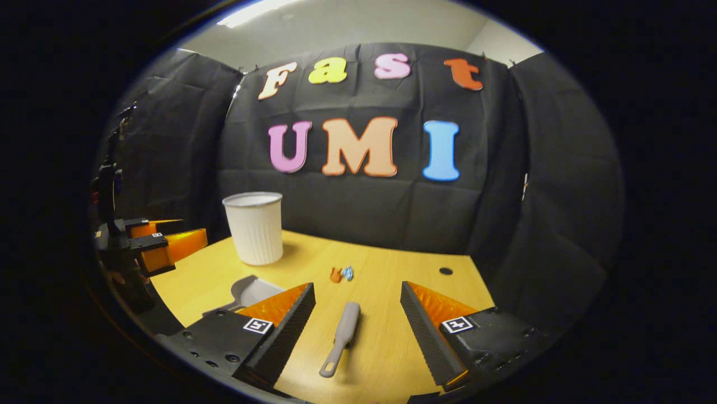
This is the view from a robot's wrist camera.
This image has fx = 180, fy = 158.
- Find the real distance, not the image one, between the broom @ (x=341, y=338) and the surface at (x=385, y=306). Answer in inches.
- 7.4 inches
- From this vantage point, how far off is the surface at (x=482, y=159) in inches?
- 23.3 inches
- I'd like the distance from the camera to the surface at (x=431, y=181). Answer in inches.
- 26.7 inches
